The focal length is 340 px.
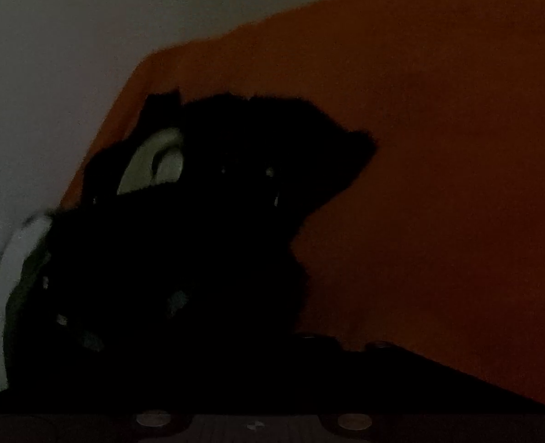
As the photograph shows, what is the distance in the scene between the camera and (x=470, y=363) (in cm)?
14.0

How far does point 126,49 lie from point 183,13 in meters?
0.208

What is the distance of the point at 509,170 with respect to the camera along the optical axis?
20.2 cm

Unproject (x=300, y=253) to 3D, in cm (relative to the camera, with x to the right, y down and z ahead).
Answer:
(1.9, 2.2, 23.6)

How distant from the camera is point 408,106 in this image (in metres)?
0.285

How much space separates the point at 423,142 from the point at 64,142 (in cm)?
57.9

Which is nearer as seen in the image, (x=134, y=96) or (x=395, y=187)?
(x=395, y=187)

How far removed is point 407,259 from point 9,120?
60.7 cm

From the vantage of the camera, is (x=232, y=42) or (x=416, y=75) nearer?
(x=416, y=75)

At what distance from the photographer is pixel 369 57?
1.183 ft

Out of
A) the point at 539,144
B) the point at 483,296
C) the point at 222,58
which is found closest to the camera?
the point at 483,296

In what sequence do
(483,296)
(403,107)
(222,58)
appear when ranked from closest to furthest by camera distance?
1. (483,296)
2. (403,107)
3. (222,58)

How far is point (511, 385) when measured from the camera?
0.121m

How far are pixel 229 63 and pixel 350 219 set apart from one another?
390 mm

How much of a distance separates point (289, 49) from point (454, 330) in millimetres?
430

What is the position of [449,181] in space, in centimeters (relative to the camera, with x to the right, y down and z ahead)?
(12.6, -3.0, 22.0)

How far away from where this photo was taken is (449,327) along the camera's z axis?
159 mm

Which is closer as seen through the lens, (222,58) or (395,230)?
(395,230)

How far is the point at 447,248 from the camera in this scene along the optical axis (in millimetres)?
191

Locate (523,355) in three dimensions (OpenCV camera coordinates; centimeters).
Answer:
(12.9, 6.5, 12.8)

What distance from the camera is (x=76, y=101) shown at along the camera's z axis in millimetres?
558

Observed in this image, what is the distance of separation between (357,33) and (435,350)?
0.411 metres

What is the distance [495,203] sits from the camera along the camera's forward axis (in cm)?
19.3
